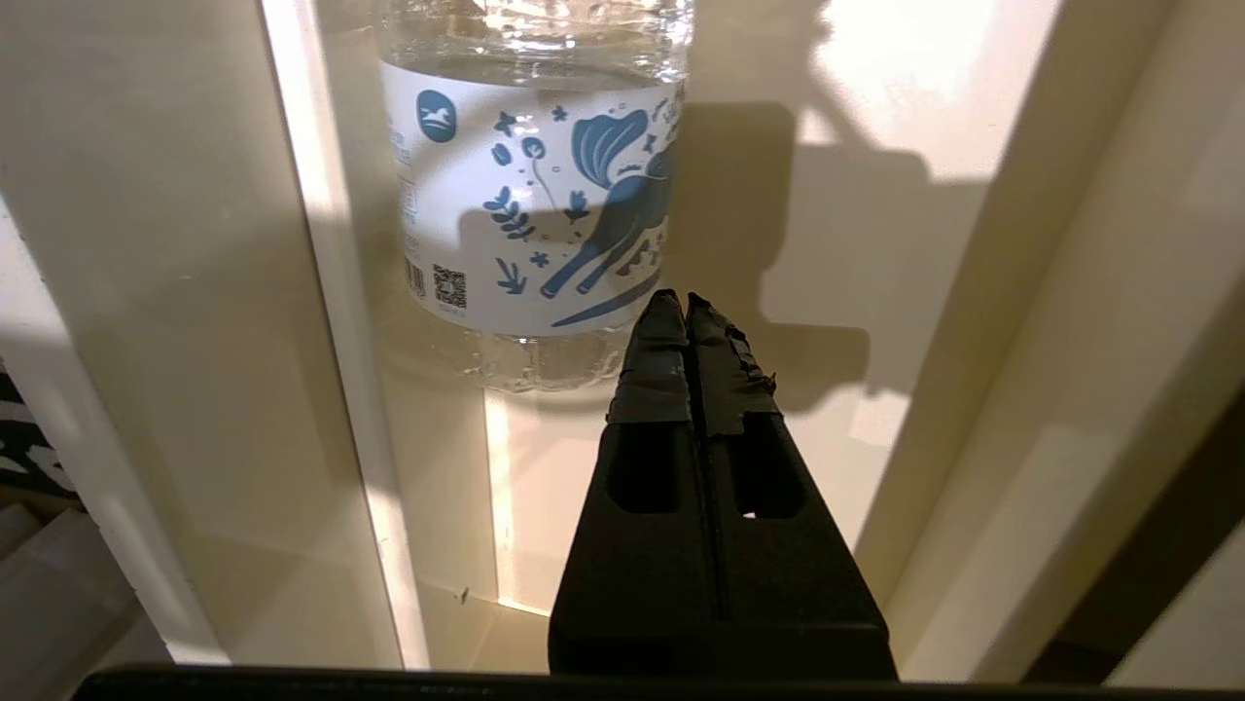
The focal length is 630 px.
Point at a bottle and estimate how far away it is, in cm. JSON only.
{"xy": [533, 84], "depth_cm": 12.1}
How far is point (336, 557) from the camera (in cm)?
18.3
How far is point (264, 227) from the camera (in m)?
0.133
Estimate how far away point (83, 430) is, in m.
0.109
